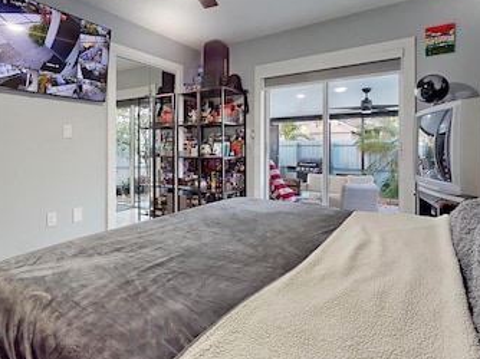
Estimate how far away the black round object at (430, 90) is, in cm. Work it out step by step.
Edge pixels: (415, 88), (449, 88)
Actual span ≈ 27.8 cm
Span in the image = 449 − 415 = 34 px
Focal length ≈ 310 px
Distance from the camera = focal length × actual span / span in the image = 310 × 27.8 / 34 = 253.5 cm
